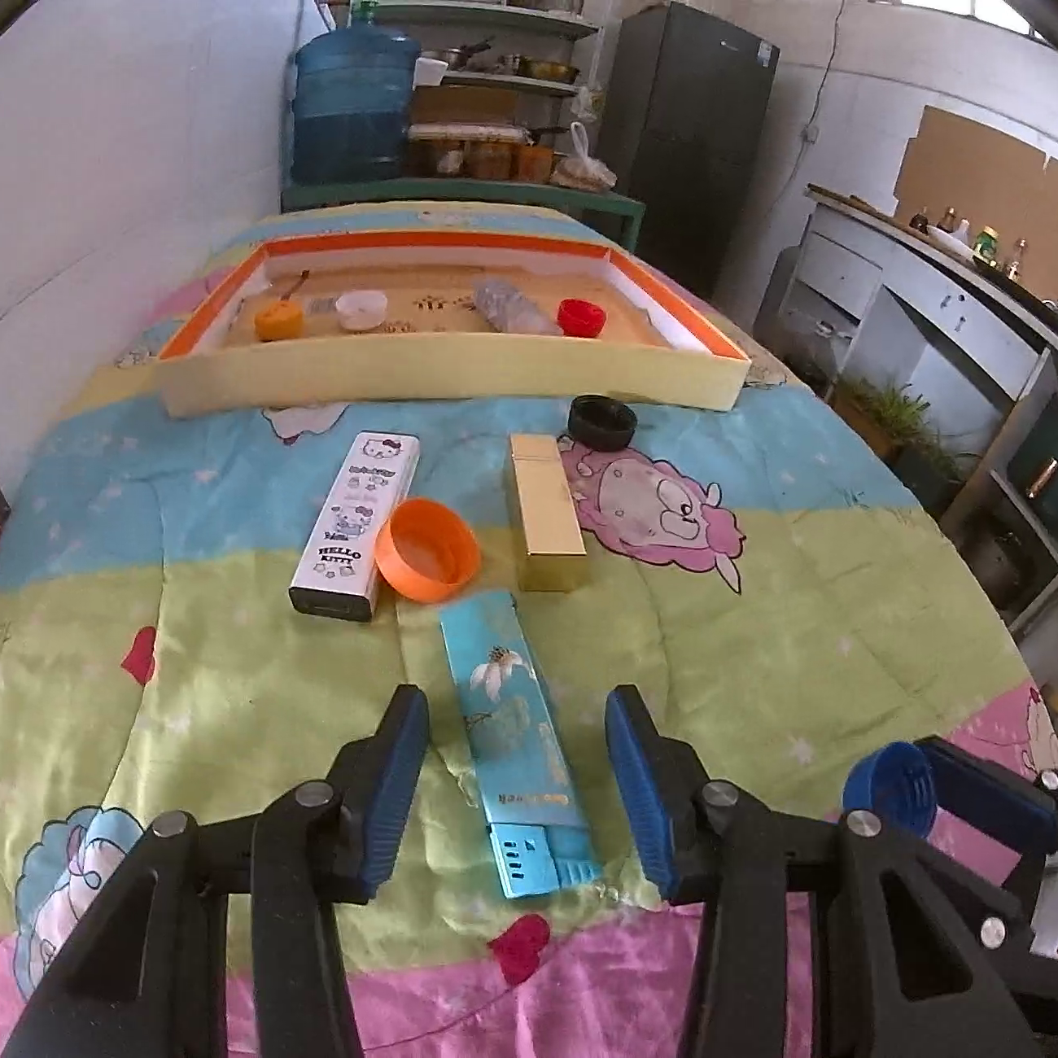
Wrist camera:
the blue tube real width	2.1 centimetres
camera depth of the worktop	15.3 centimetres
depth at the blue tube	11.5 centimetres
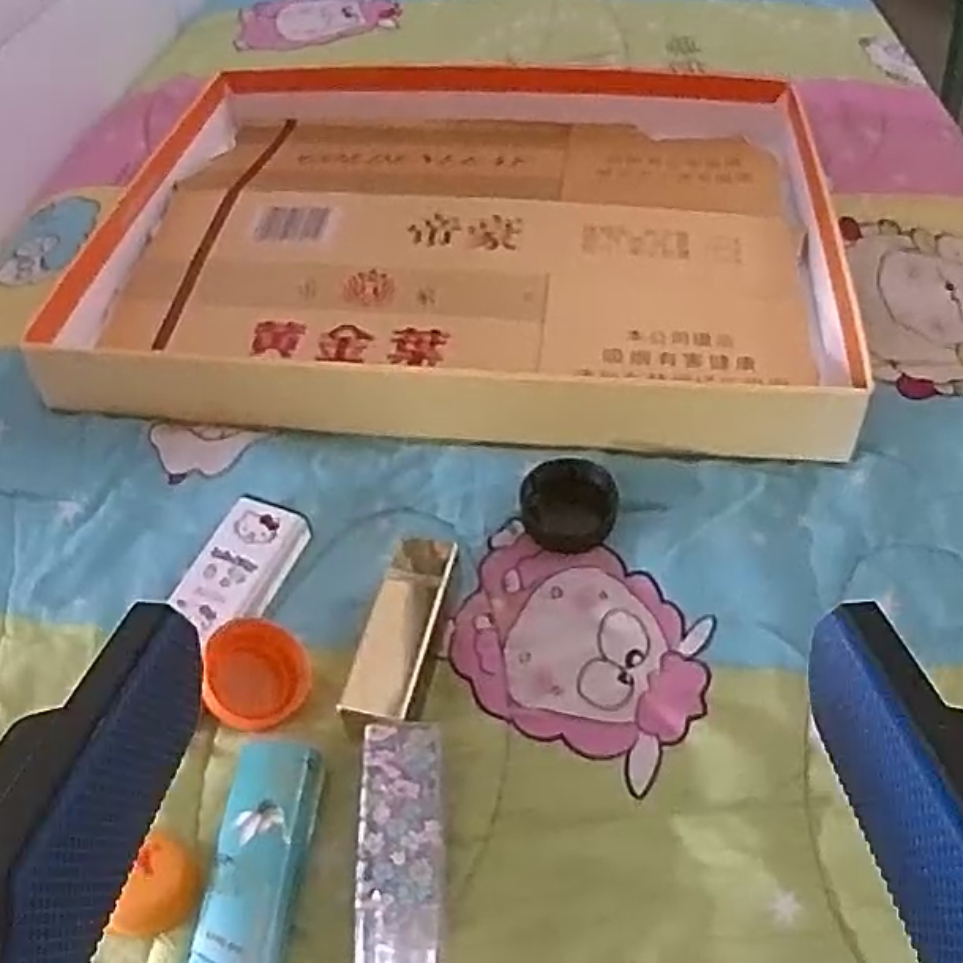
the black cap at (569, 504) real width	3.1 centimetres
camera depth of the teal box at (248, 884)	20.6 centimetres
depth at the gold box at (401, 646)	25.3 centimetres
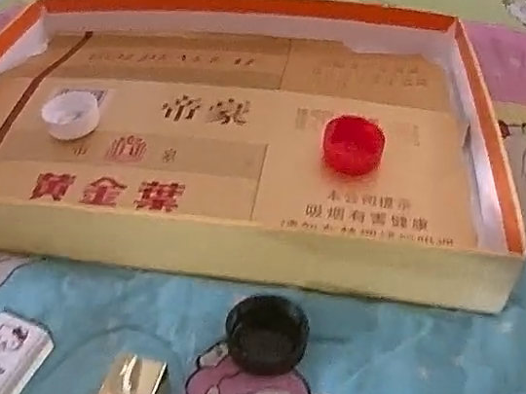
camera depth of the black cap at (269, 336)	21.5 centimetres
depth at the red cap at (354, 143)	29.2 centimetres
